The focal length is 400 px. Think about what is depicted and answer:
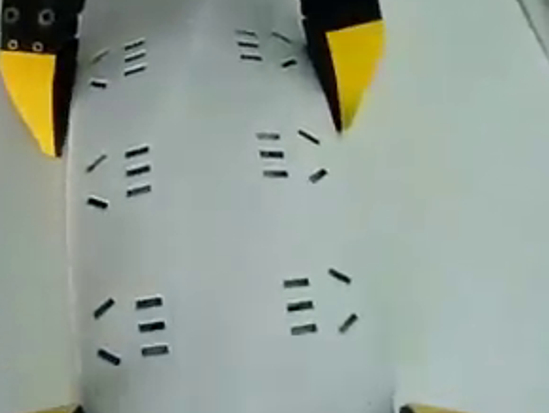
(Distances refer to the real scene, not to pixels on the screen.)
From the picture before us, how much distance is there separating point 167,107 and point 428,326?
0.119 metres

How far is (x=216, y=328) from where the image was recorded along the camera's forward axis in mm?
100

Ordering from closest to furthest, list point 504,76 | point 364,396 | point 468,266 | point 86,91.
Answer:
point 364,396
point 86,91
point 468,266
point 504,76

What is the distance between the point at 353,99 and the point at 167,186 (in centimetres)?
7.3

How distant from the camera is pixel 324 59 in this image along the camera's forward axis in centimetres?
13.0

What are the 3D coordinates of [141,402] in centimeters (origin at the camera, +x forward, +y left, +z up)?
(9.2, 3.5, -5.2)

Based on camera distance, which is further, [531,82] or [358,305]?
[531,82]

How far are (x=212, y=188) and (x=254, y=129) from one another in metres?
0.024

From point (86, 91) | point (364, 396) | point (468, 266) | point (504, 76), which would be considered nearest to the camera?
point (364, 396)

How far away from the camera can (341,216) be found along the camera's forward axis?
121mm

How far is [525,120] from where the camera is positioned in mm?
181

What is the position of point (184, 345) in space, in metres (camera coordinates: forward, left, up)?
(0.097, 0.023, -0.036)

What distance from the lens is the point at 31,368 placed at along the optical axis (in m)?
0.112

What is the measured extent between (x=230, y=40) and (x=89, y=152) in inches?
2.44

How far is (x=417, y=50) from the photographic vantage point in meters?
0.184

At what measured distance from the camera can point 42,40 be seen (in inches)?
4.01

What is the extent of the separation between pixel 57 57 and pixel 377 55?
10.6 centimetres

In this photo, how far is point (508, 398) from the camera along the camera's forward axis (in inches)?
5.12

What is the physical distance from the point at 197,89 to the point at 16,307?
10.0cm

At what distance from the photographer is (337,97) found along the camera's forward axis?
0.454ft

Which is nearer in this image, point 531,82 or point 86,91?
point 86,91

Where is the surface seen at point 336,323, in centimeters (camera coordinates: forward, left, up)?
(10.8, -1.8, -3.2)

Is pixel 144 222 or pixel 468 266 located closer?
pixel 144 222
